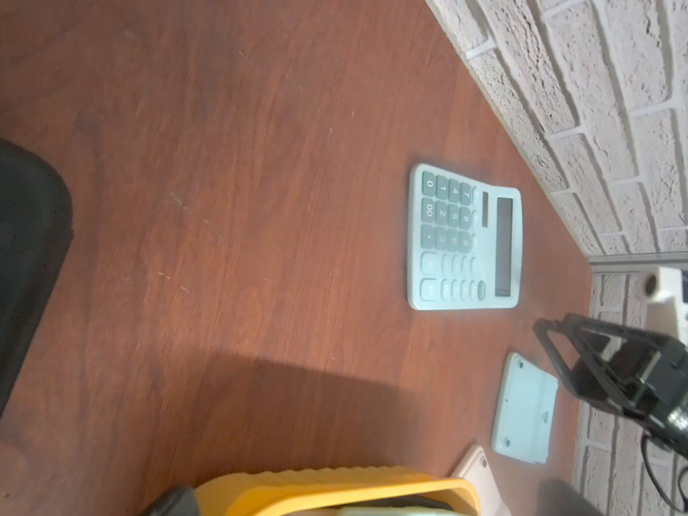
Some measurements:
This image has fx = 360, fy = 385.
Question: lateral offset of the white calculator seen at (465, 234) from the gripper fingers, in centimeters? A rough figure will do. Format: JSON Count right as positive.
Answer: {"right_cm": 9}

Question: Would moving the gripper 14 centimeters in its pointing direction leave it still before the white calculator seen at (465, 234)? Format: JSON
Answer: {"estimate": true}

